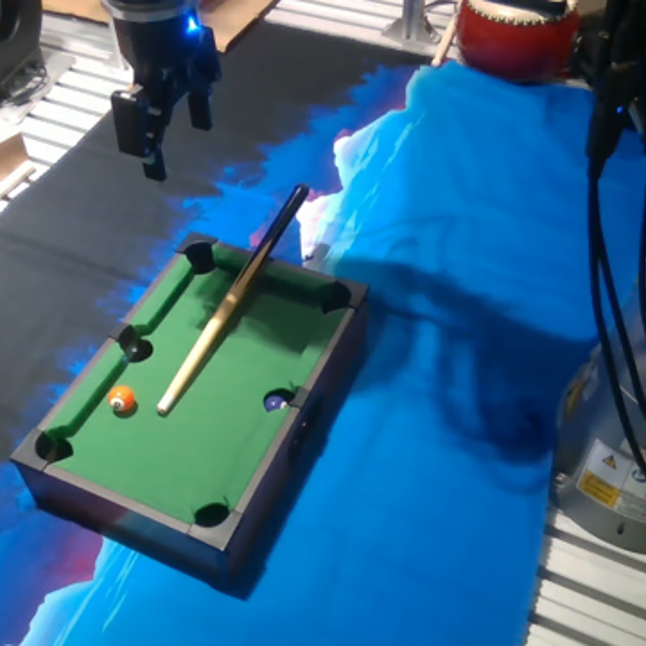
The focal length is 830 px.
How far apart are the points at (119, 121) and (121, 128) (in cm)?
0.7
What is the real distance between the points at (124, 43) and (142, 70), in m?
0.026
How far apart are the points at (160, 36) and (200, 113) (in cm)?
15.0
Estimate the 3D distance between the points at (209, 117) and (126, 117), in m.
0.127
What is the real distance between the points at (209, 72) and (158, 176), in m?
0.122
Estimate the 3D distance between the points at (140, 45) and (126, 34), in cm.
1.5
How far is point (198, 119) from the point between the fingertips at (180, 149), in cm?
4.4
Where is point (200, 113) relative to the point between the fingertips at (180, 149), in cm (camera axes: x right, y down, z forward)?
1.8, -3.9, 1.3
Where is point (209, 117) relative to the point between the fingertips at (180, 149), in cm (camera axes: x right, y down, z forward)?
2.8, -3.5, 1.1
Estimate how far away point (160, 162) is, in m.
0.782
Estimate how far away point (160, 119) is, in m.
0.753
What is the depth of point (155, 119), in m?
0.755
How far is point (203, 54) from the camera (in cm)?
80.6
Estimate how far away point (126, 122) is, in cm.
73.0
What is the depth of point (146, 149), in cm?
74.9
